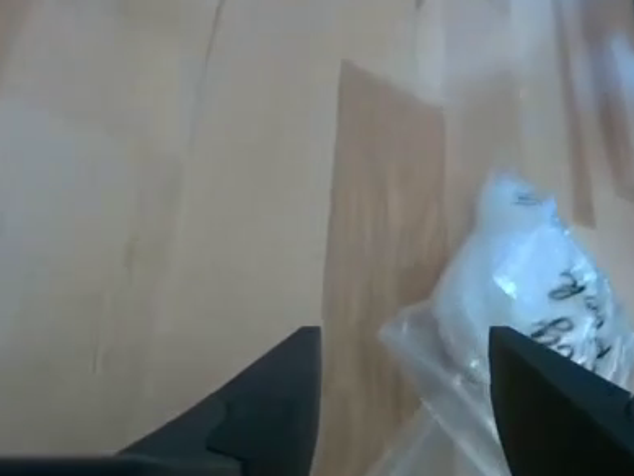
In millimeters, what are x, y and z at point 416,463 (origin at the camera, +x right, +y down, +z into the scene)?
(26, 59, 134)

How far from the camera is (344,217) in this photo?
162 mm

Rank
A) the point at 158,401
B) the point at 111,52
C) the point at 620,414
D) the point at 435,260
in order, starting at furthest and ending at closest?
the point at 435,260 → the point at 111,52 → the point at 158,401 → the point at 620,414

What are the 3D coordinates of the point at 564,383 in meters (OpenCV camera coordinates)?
(0.037, 0.022, 0.074)

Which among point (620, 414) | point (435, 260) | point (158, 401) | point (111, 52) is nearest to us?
point (620, 414)

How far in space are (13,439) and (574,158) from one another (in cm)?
23.4

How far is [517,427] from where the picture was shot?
3.40 inches

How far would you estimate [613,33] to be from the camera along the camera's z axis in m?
0.304

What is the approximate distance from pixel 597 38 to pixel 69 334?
0.307m

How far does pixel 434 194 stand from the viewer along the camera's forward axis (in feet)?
0.605

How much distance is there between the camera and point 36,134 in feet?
0.422

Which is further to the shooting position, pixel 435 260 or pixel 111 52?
pixel 435 260

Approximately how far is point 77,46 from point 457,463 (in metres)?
0.144

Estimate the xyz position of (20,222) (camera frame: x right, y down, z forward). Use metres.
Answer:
(-0.064, -0.003, 0.121)

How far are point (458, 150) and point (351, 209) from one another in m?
0.061

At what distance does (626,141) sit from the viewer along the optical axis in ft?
0.877

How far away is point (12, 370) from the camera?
11.0cm

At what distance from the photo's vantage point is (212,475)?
0.047m

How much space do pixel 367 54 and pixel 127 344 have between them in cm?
13.0

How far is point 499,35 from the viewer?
0.789 ft

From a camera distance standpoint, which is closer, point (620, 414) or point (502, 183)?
point (620, 414)

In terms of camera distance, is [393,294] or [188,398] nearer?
[188,398]

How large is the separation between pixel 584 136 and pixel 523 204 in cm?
10.1
